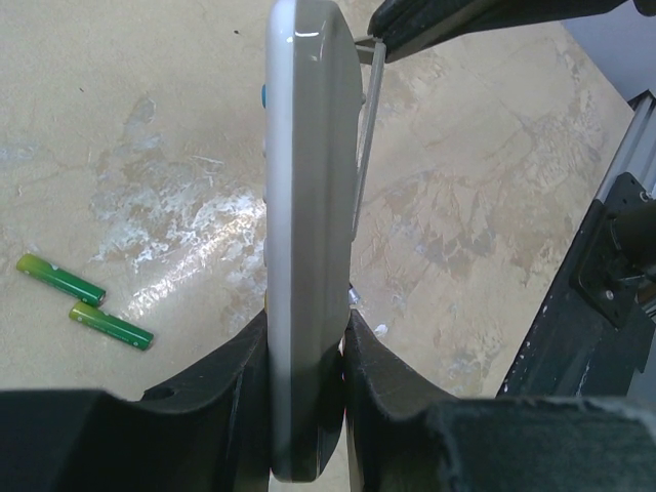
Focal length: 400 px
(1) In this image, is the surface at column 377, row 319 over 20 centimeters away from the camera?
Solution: Yep
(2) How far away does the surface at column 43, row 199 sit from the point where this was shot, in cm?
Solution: 22.4 centimeters
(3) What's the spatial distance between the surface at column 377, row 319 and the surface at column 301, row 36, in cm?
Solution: 23.3 centimeters
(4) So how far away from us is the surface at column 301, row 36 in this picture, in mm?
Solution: 79 millimeters
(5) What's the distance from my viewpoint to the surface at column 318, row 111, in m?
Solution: 0.084 meters
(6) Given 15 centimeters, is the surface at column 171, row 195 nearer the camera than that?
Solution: Nope
